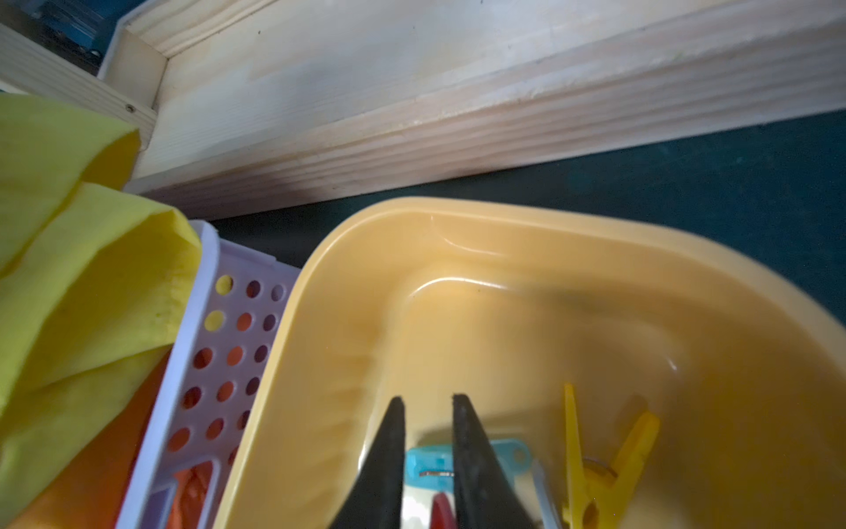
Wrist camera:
gripper-frame offset to the yellow tray located at column 458, row 238 in millimetres? A rough figure will do. Say it as you would aloud.
Right: fourteen millimetres; up: thirty-six millimetres; forward: fifty-one millimetres.

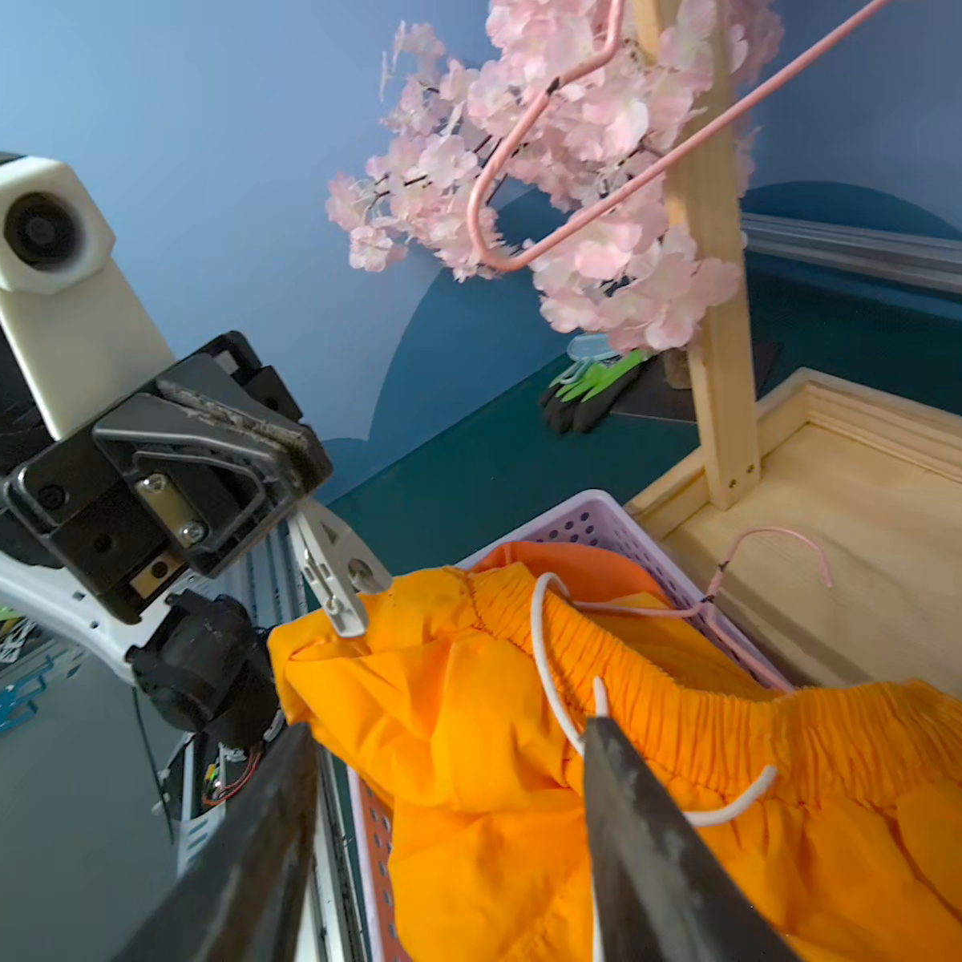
gripper-frame offset to the orange shorts located at column 712, row 793 in millimetres? A rough figure will do. Say it as you would aloud.
Right: one hundred seventeen millimetres; down: one hundred forty-one millimetres; forward: eighty-six millimetres.

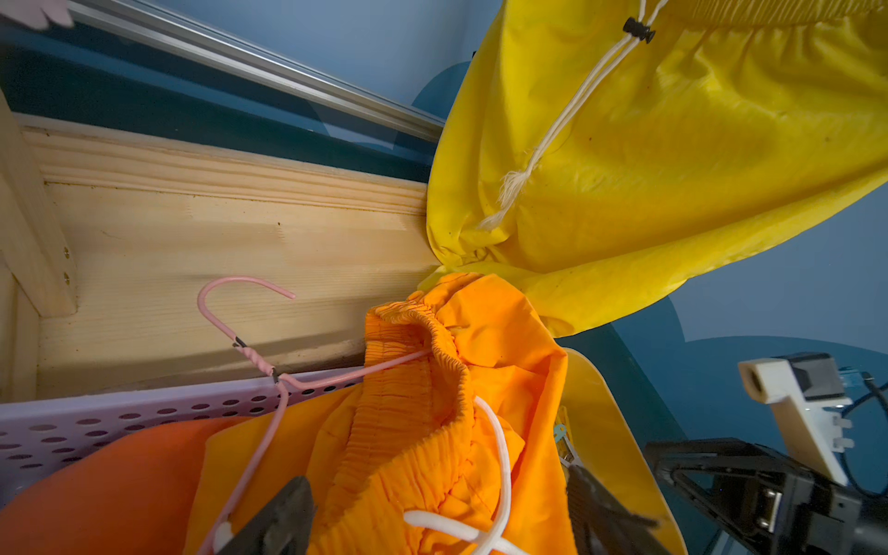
gripper-frame offset to the white drawstring located at column 566, row 111 in millimetres? A rough figure will do. Say it as you would aloud.
Right: one hundred nineteen millimetres; up: one hundred five millimetres; forward: two hundred sixty-seven millimetres.

